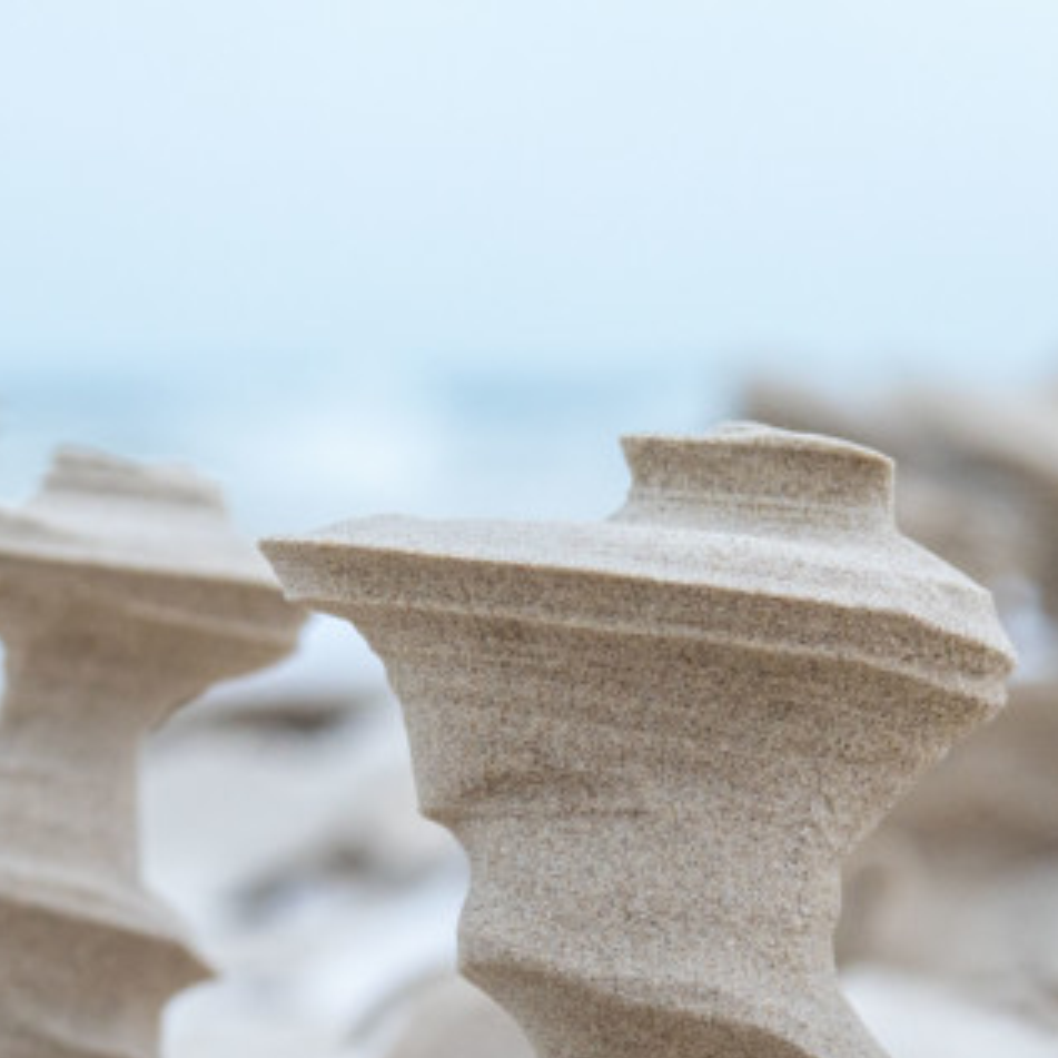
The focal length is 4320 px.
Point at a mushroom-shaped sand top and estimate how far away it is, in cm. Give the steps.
Position in the image: (692, 559)
Edge pixels: (265, 545), (992, 599)
Size in the image = sqrt((992 - 265)^2 + (599 - 545)^2) = 729 px
Real size: about 8.7 cm
Distance from the camera = focal length * real size / size in the image = 4320 * 8.7 / 729 = 51.6 cm
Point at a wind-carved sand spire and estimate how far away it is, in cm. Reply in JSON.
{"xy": [675, 859], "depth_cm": 52.8}
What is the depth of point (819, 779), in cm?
52.8
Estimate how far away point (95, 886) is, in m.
0.64
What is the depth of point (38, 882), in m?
0.64
